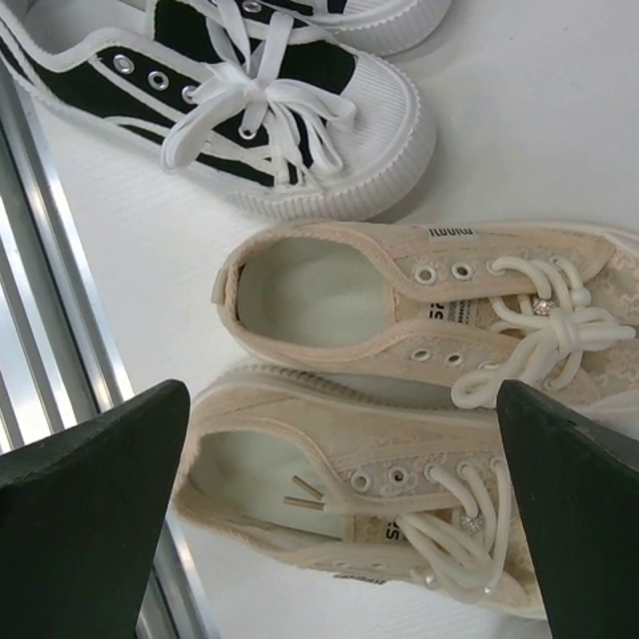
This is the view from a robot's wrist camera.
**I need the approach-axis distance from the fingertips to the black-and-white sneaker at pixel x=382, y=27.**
Counting only the direction the gripper points, the black-and-white sneaker at pixel x=382, y=27 is ahead of the jaw tips by 207 mm.

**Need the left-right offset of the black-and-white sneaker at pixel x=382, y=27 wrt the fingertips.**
In the left-right direction, the black-and-white sneaker at pixel x=382, y=27 is displaced from the claw by 19 mm right.

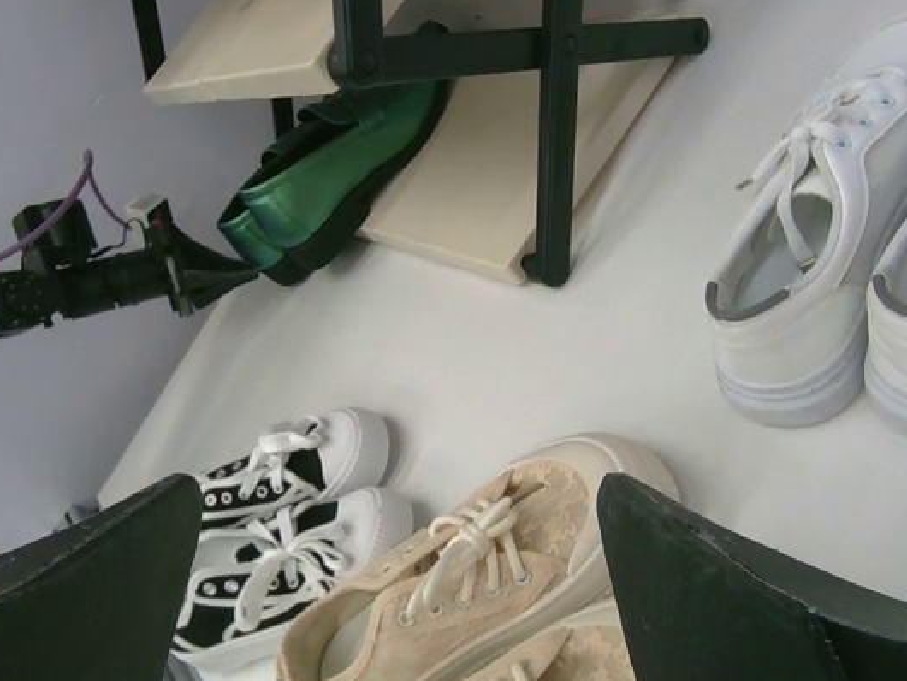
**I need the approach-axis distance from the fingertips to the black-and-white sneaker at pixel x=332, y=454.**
Counting only the direction the gripper points, the black-and-white sneaker at pixel x=332, y=454 is ahead of the jaw tips by 220 mm.

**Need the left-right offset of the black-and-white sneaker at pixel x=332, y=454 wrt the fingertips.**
In the left-right direction, the black-and-white sneaker at pixel x=332, y=454 is displaced from the claw by 58 mm left.

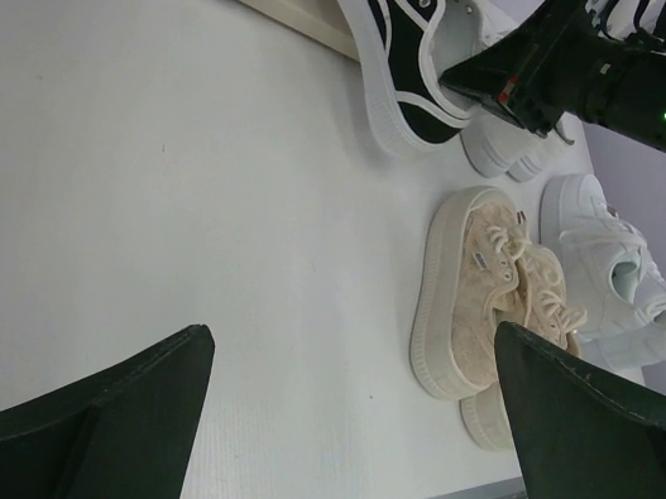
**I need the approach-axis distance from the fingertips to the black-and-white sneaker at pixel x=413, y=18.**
Counting only the direction the gripper points, the black-and-white sneaker at pixel x=413, y=18 is ahead of the jaw tips by 341 mm.

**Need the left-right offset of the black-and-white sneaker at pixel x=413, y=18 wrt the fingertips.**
In the left-right direction, the black-and-white sneaker at pixel x=413, y=18 is displaced from the claw by 49 mm right.

